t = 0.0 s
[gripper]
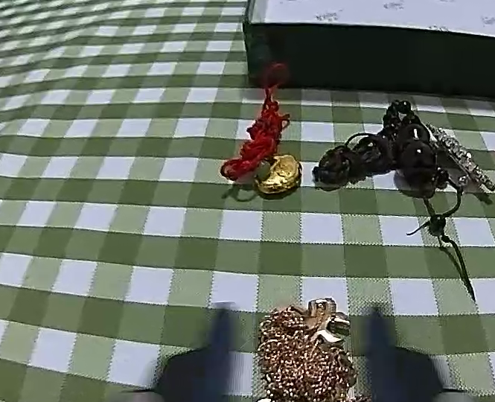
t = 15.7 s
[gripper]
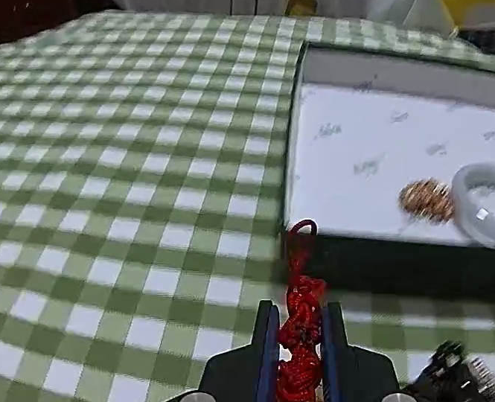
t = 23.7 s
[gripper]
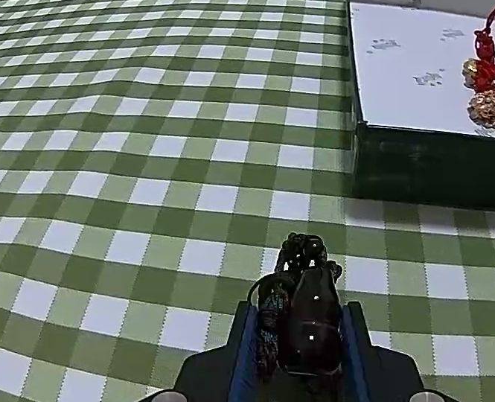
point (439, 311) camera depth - 140 millimetres
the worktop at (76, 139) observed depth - 213 millimetres
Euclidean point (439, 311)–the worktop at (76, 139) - 178 millimetres
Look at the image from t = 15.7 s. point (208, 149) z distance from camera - 284 millimetres
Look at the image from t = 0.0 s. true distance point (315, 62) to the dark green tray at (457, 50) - 72 millimetres
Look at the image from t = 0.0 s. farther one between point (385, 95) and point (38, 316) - point (385, 95)
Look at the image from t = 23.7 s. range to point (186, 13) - 309 millimetres
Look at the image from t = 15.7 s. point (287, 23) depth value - 455 millimetres
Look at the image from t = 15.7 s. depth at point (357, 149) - 285 millimetres
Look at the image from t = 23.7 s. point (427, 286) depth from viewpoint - 147 millimetres
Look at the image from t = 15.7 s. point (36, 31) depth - 1844 millimetres
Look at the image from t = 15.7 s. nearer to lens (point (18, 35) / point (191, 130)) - point (191, 130)
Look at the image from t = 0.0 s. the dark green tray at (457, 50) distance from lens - 202 millimetres
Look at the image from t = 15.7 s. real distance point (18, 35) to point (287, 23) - 1827 millimetres
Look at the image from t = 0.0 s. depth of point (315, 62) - 218 millimetres
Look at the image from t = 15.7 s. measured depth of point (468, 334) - 180 millimetres
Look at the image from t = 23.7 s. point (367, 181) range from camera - 169 millimetres
